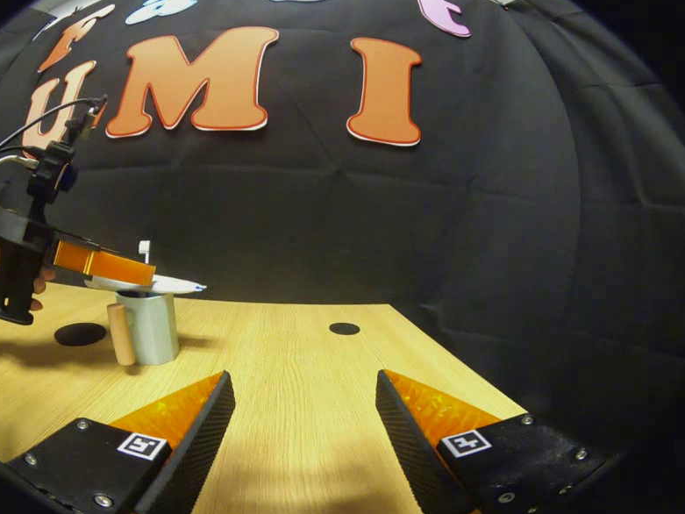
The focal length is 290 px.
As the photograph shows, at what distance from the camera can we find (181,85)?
0.378 metres

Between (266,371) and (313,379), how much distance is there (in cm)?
5.9

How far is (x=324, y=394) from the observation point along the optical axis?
271mm

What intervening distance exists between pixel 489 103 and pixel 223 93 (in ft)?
1.954

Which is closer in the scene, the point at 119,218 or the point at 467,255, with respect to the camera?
the point at 119,218

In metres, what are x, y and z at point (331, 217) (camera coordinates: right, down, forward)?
(-0.021, -0.085, 0.530)

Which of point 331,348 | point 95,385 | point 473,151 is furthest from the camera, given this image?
point 473,151

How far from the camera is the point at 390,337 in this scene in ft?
1.462

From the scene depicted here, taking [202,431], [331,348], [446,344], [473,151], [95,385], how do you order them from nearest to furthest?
[202,431], [95,385], [331,348], [473,151], [446,344]

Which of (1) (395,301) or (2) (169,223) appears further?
(1) (395,301)

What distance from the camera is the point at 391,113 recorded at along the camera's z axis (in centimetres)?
48.5

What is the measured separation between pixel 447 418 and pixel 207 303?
20.92 inches

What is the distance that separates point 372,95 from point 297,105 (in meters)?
0.151

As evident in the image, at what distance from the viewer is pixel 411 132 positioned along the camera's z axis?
1.655ft

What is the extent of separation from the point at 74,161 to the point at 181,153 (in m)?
0.289

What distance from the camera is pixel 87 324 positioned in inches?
11.91

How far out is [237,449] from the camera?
165 mm

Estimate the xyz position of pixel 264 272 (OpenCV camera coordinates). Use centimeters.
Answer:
(-15.4, 3.5, 53.8)

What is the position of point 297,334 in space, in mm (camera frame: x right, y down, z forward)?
(-69, 142, 431)

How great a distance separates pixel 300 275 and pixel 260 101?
1.308 ft

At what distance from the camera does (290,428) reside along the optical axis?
0.677 feet

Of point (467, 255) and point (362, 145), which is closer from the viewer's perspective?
point (362, 145)

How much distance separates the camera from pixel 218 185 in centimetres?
46.6
